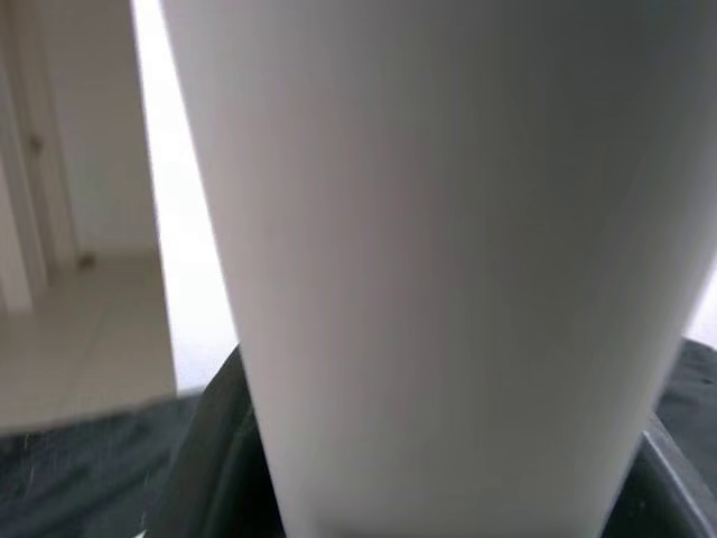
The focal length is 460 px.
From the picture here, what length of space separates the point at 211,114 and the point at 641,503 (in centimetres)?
7.6

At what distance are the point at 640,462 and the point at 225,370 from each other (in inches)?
2.44

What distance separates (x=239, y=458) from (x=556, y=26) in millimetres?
62

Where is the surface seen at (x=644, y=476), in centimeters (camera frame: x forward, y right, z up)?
(6.3, 3.9, -2.9)

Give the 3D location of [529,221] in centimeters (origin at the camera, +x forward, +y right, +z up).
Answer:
(4.2, 1.5, 0.4)

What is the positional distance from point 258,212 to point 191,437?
1.39 inches

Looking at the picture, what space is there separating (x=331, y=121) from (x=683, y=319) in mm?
48

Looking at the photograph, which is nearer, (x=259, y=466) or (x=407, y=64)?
(x=407, y=64)

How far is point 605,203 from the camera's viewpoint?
0.139 feet

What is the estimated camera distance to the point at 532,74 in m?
0.037

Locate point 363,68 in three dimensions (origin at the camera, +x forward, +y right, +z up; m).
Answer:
(0.039, 0.000, 0.017)

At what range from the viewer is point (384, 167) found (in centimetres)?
4.2

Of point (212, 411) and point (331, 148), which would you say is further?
point (212, 411)

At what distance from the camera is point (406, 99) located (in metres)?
0.039

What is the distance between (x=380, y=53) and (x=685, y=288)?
4.2 cm

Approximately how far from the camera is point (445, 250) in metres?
0.044

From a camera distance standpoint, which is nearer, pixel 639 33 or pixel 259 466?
pixel 639 33

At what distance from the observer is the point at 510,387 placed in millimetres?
51

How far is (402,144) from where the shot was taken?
0.133ft

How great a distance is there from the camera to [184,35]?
4.6 cm

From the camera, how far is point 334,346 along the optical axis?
0.052 meters
